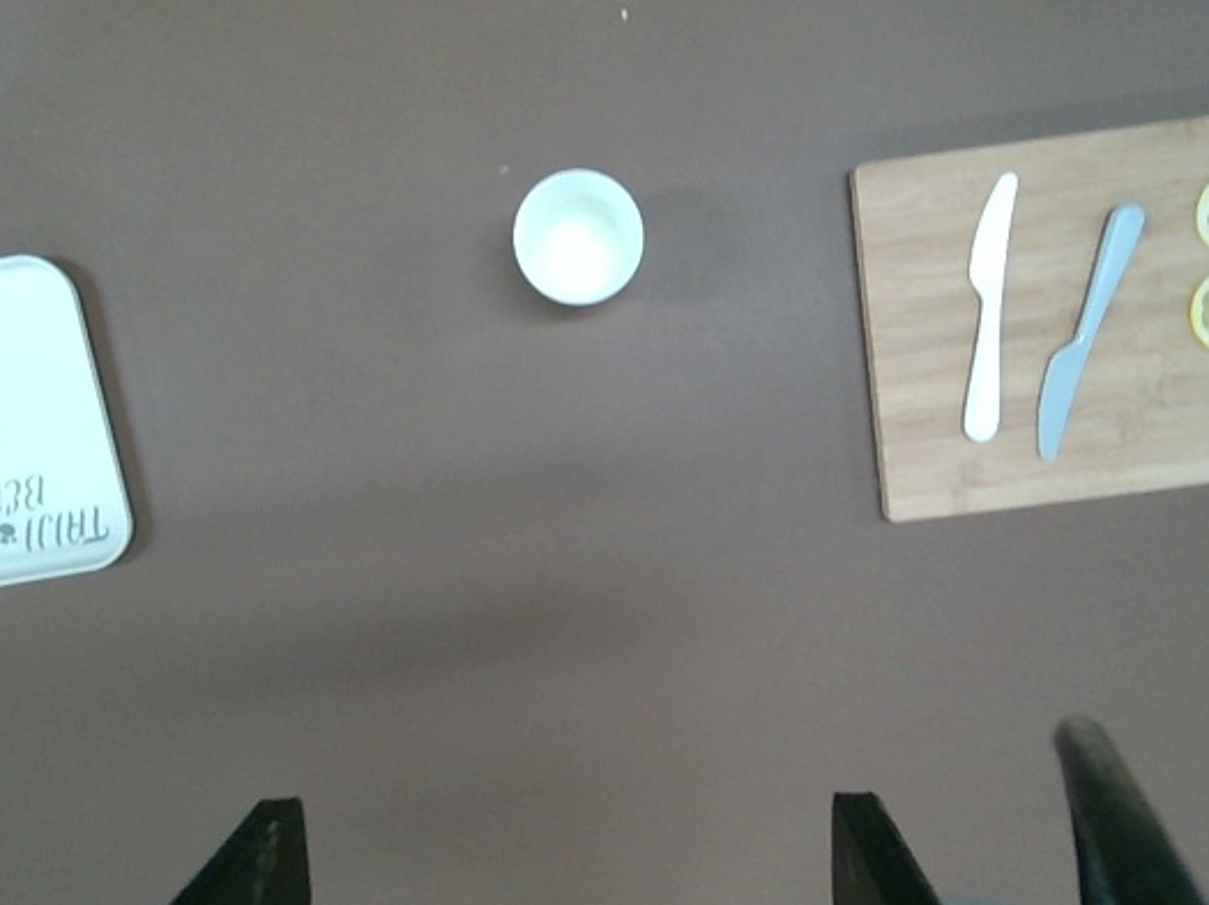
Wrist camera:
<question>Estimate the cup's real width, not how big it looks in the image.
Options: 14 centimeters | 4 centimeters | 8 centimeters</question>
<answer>8 centimeters</answer>
